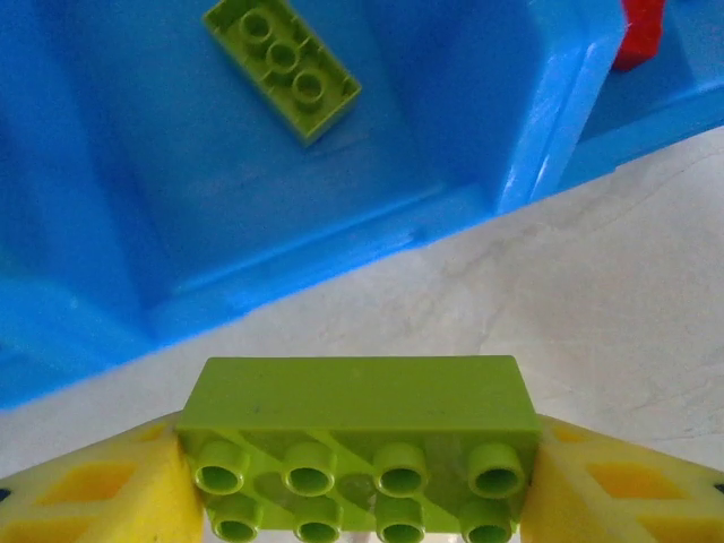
- front-most of the lime green lego at x=362, y=397, the blue containers at x=543, y=125: the lime green lego
- distance between the lime green lego at x=362, y=397 and the blue containers at x=543, y=125: 9.4 cm
- farthest of the surface at x=121, y=246 and the surface at x=523, y=508: the surface at x=121, y=246
- viewer distance to the surface at x=365, y=175: 20.9 cm
- the surface at x=386, y=134 observed depth: 21.0 cm
